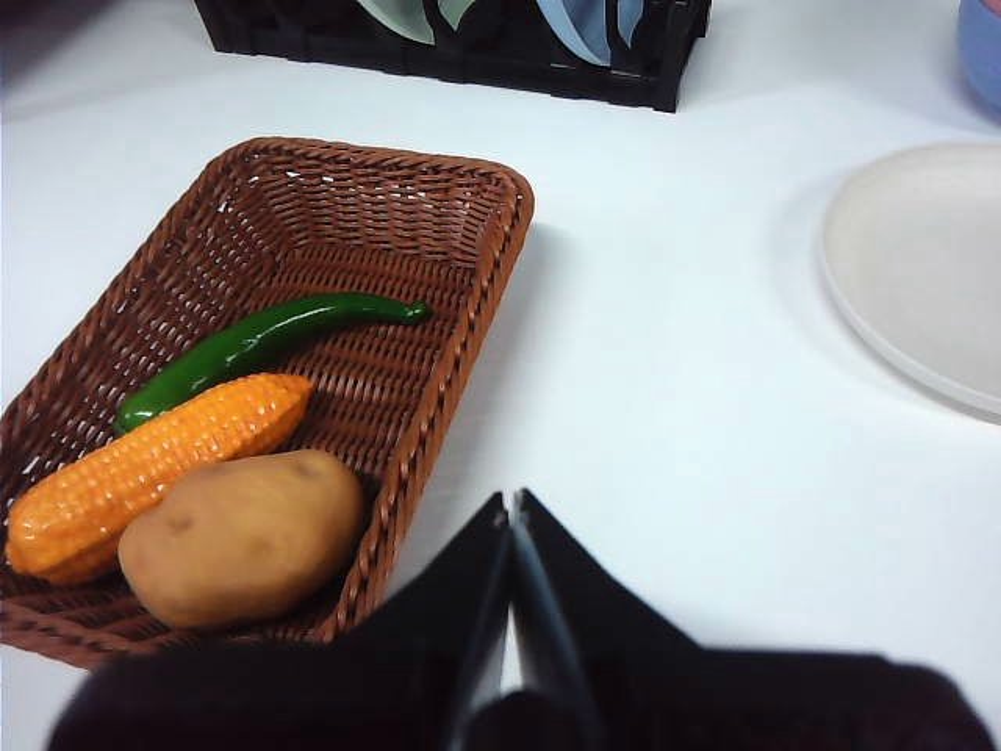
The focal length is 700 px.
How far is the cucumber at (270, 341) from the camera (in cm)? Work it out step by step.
True size: about 13.7 cm
Opposite edges: (128, 396), (388, 297)
Size in the image = sqrt((388 - 128)^2 + (396 - 297)^2) = 278 px
Depth = focal length * true size / size in the image = 700 * 13.7 / 278 = 34.5 cm
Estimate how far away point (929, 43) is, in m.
0.555
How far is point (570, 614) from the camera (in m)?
0.086
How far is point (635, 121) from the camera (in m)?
0.525
